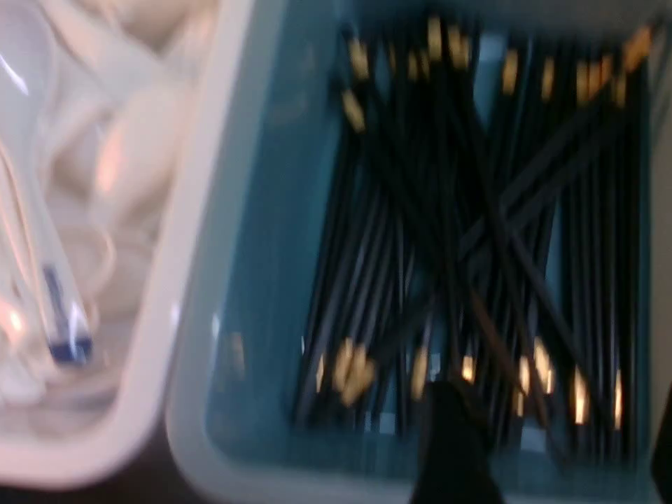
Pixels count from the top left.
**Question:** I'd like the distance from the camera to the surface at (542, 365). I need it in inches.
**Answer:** I'd estimate 11.3 in.

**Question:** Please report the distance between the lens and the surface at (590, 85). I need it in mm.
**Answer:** The depth is 325 mm.

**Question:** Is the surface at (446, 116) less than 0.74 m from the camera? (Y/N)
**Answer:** Y.

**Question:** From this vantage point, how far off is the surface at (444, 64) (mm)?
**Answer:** About 332 mm from the camera.

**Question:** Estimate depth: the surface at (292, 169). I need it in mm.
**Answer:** I'd estimate 311 mm.

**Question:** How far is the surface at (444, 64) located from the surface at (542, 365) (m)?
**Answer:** About 0.160 m, straight-line.

